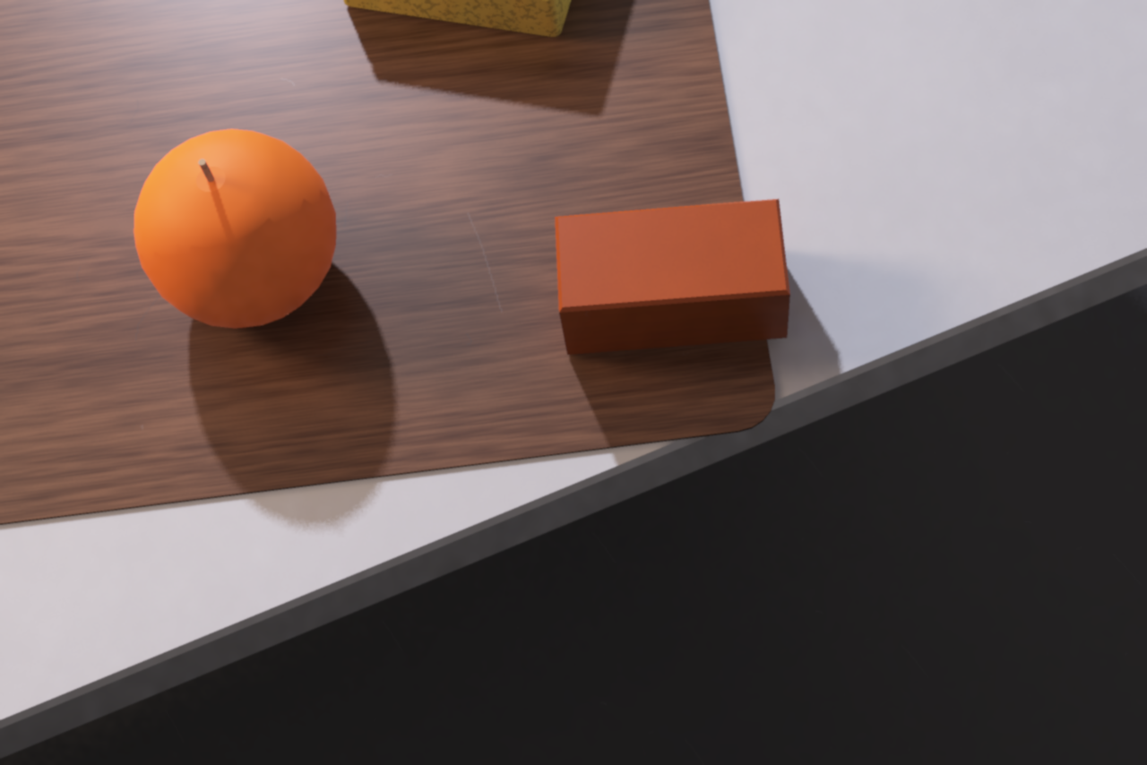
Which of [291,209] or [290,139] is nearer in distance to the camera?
[291,209]

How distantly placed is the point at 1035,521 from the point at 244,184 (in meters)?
0.975

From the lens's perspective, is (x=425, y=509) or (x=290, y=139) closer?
(x=425, y=509)

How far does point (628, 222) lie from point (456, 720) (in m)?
0.849

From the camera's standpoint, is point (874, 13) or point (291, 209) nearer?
point (291, 209)

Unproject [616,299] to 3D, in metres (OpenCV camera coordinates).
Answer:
(0.014, -0.027, 0.539)

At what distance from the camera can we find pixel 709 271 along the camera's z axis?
54.1cm

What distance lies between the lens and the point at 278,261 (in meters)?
0.540

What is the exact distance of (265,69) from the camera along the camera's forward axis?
2.083 ft

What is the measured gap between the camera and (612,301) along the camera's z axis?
0.539 metres

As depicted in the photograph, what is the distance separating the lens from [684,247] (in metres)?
0.545

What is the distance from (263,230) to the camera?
0.536m

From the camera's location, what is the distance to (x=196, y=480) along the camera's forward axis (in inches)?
22.04

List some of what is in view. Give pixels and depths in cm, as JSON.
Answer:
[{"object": "block", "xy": [672, 277], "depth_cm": 54.1}]

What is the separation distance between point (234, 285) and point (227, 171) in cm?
3.8

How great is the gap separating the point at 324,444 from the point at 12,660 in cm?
12.4

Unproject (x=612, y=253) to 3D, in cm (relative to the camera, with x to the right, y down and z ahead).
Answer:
(1.3, -4.3, 54.7)

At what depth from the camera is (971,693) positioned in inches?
51.20
